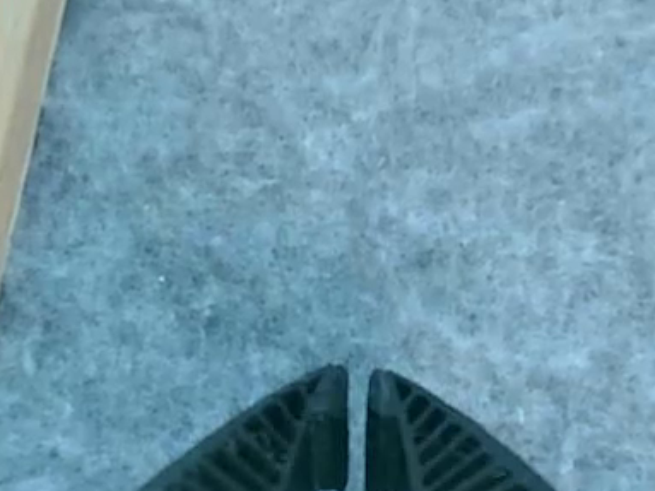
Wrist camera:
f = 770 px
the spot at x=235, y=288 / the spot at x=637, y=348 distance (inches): 2.9
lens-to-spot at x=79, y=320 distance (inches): 5.8
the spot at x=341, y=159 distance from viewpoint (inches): 5.7
